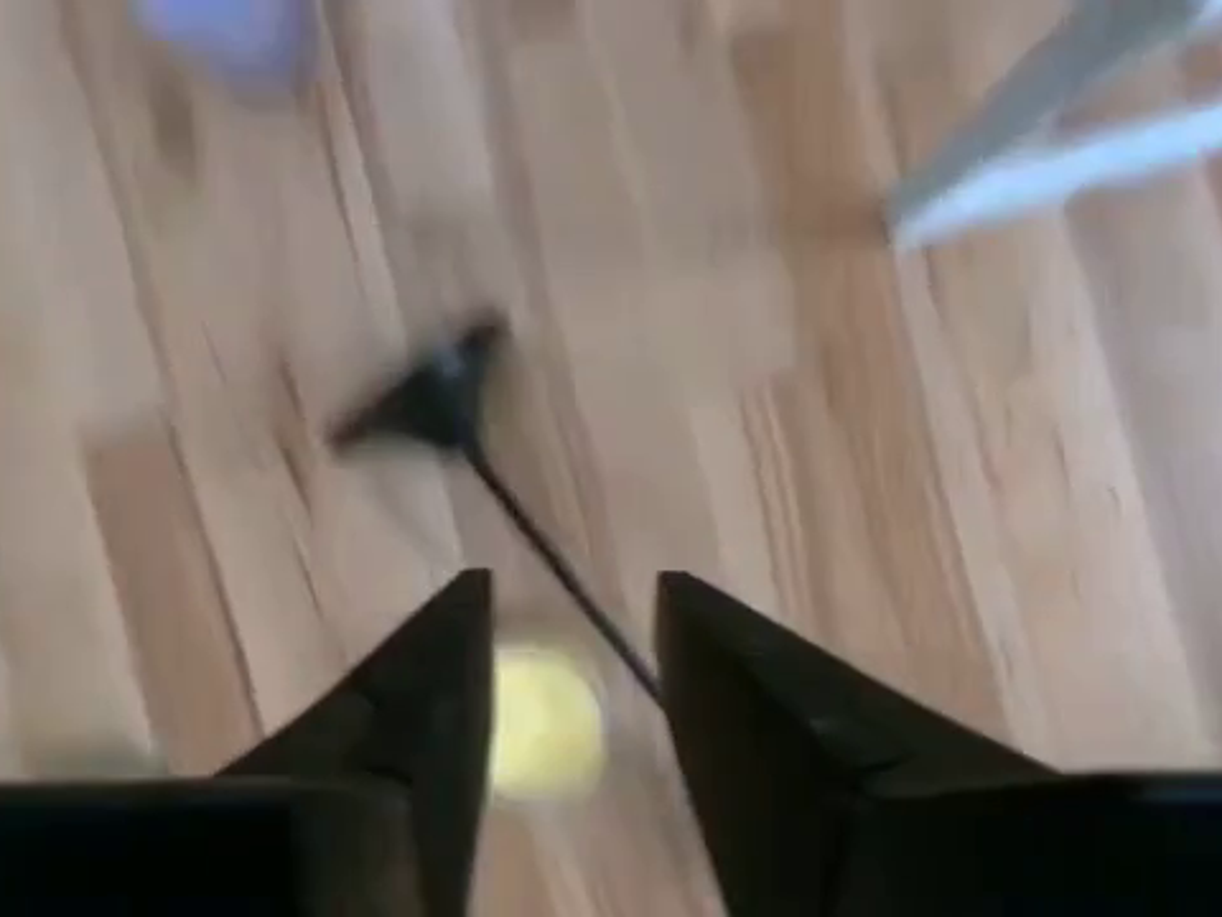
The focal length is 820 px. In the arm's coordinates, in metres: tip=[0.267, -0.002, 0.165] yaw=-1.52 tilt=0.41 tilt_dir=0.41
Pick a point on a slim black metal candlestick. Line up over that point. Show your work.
Slim black metal candlestick: at (423, 408)
Going straight down, the gripper lands at: (618, 525)
Offset right in the picture: about -0.069 m
Offset up in the picture: about 0.042 m
Picture right, in the arm's axes = (cos(yaw), sin(yaw)) = (cos(-1.52), sin(-1.52)) = (0.051, -0.999)
Picture up, in the arm's axes = (-sin(yaw), cos(yaw)) = (0.999, 0.051)
Move = offset right * picture right + offset up * picture up = -0.069 * (0.051, -0.999) + 0.042 * (0.999, 0.051) = (0.038, 0.071) m
Target = tip + move = (0.267, -0.002) + (0.038, 0.071) = (0.305, 0.069) m
Length of the move = sqrt(0.038^2 + 0.071^2) = 0.081 m
Lined up before the move (within 0.02 m)? 0.081 >= 0.02, so no
